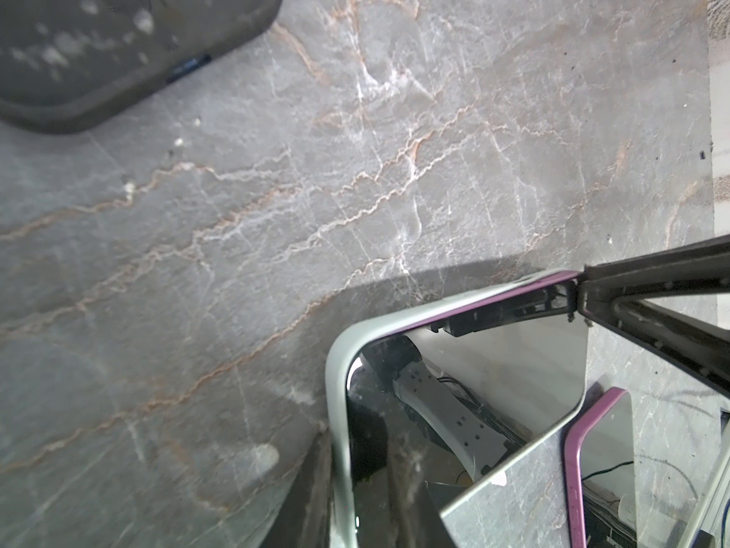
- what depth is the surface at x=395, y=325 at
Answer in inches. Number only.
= 3.8
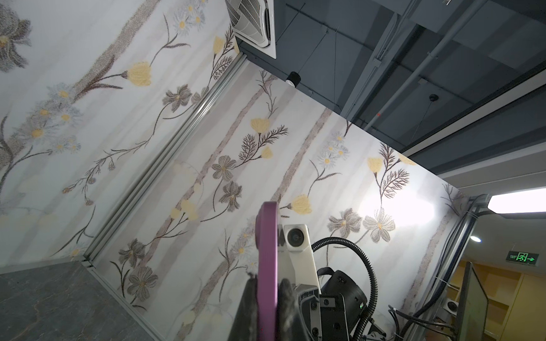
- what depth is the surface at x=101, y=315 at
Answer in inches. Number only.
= 22.7
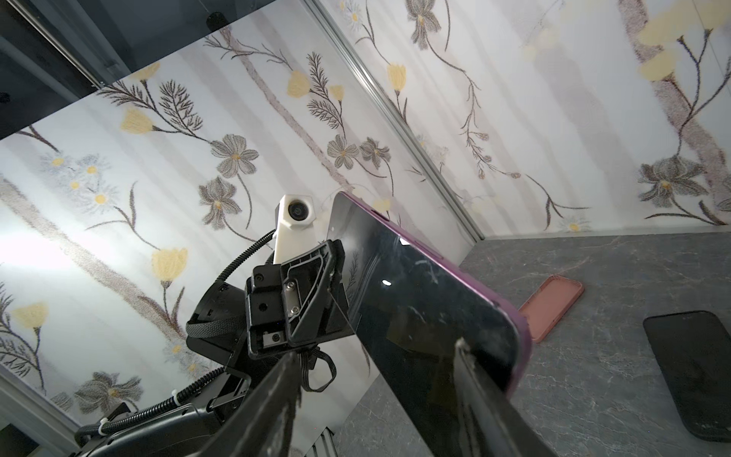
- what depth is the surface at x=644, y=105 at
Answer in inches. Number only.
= 17.0
